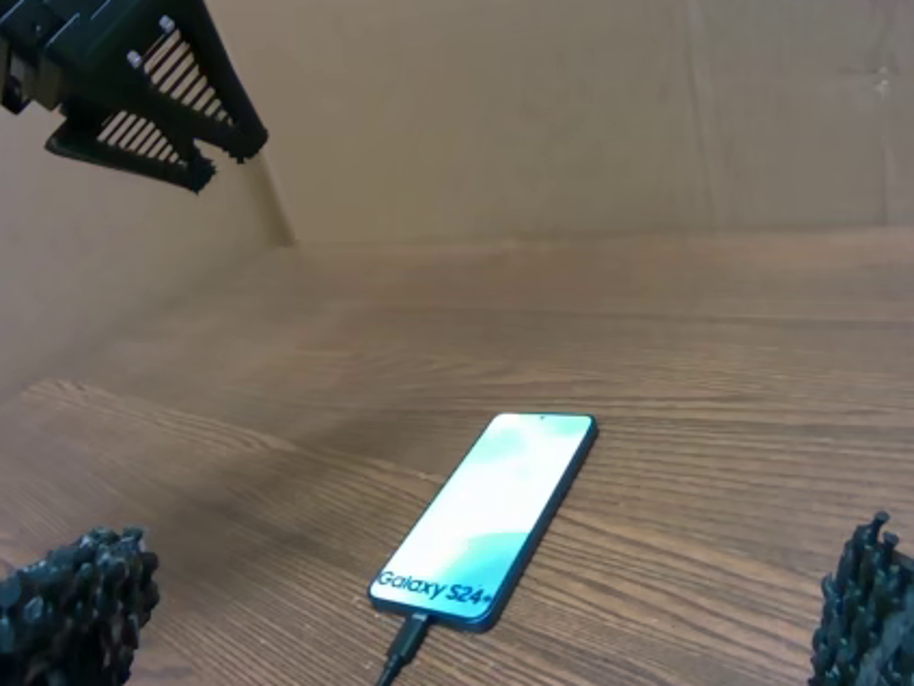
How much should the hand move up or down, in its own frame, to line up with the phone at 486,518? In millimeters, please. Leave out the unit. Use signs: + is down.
189
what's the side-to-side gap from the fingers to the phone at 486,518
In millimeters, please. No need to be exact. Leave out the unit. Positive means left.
7
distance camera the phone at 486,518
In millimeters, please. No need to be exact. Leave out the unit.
382
